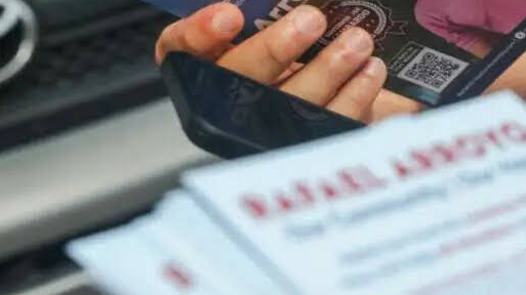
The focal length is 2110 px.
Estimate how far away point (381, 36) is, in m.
0.759
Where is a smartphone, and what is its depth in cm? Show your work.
Position in the image: (242, 111)
Edge pixels: (165, 83), (362, 125)
Size in the image = √((362 - 165)² + (125 - 83)²) = 201 px
Actual size ≈ 7.1 cm
Depth = focal length · actual size / size in the image = 2110 · 7.1 / 201 = 74.5 cm
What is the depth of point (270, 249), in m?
0.600
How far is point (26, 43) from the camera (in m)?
1.047
